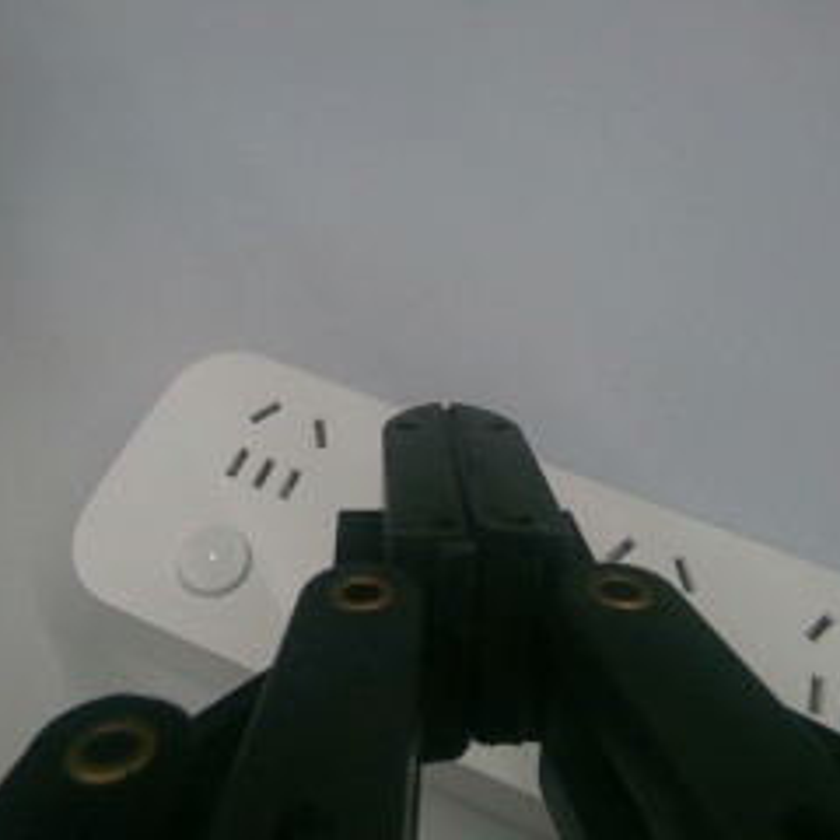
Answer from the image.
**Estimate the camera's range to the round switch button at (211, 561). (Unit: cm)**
16 cm

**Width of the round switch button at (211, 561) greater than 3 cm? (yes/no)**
no

